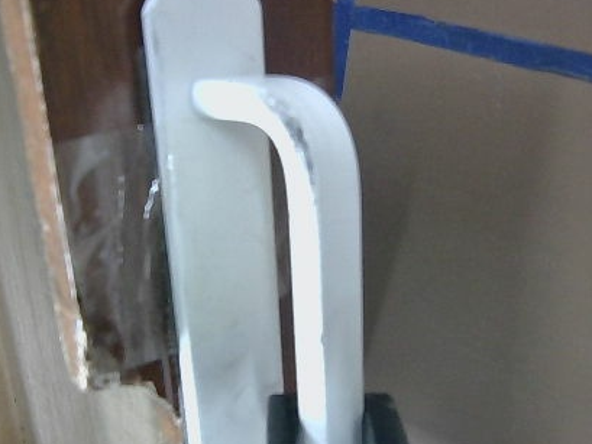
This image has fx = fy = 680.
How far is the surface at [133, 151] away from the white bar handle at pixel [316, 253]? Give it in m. roughly 0.043 m
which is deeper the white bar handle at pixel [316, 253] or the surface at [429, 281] the surface at [429, 281]
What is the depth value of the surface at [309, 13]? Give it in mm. roughly 155 mm
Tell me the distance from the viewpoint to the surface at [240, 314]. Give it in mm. roughly 150 mm
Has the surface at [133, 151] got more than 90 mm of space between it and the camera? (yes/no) yes
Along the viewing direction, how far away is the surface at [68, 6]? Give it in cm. roughly 12.4 cm
